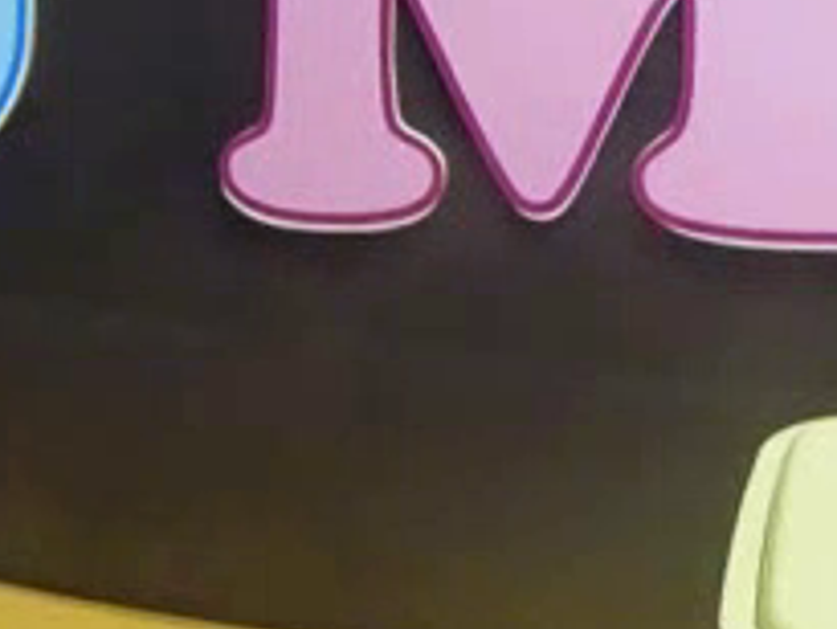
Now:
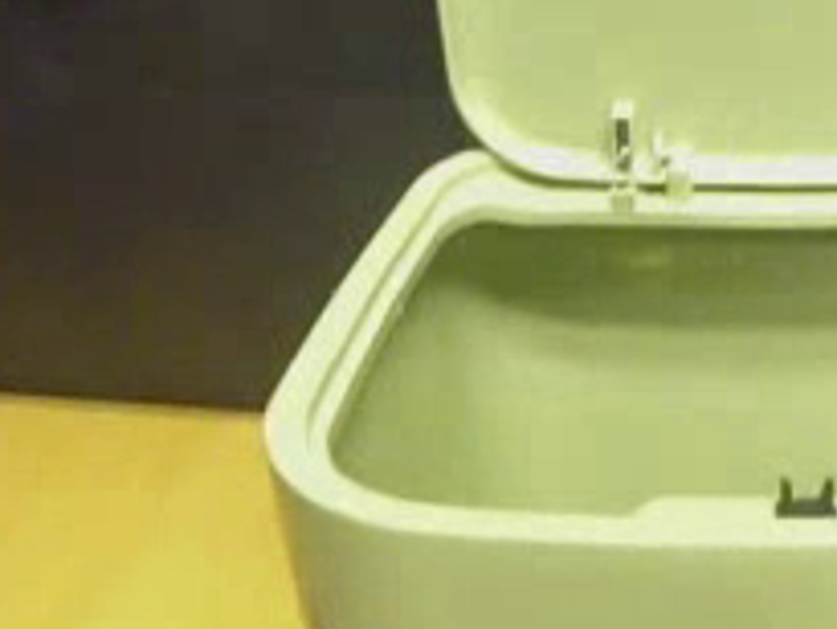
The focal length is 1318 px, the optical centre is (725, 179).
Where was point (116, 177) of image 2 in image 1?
[379, 427]
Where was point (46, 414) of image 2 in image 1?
out of view
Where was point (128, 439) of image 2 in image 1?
out of view
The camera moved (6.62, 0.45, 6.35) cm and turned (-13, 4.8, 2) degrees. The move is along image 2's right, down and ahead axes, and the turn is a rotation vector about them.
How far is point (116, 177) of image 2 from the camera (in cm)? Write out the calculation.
In image 1: (379, 427)
Lens distortion: too large to triangulate
Depth ≈ 61.1 cm
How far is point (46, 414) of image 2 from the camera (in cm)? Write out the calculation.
In image 1: out of view, so can't triangulate
Depth ≈ 73.8 cm
